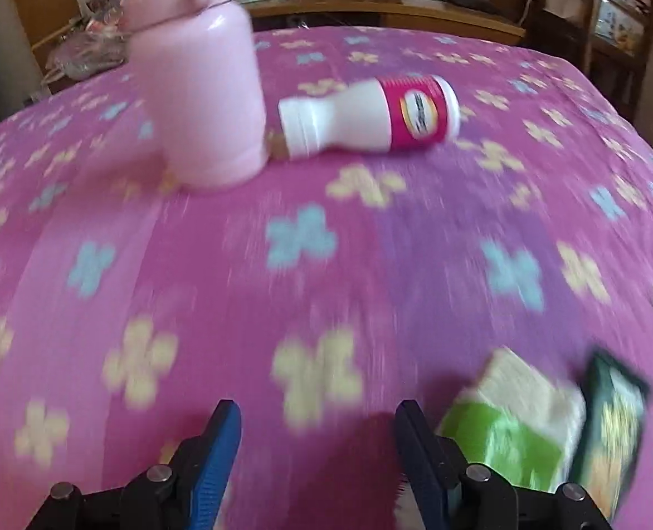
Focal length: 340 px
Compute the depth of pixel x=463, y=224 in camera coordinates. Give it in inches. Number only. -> 7.0
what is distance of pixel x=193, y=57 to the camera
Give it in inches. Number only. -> 5.2
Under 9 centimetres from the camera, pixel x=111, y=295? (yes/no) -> no
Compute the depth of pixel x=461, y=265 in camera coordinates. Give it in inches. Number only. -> 6.4
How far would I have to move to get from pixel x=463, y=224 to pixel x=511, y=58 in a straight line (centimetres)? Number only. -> 45.0
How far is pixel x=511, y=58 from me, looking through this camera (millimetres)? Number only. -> 415
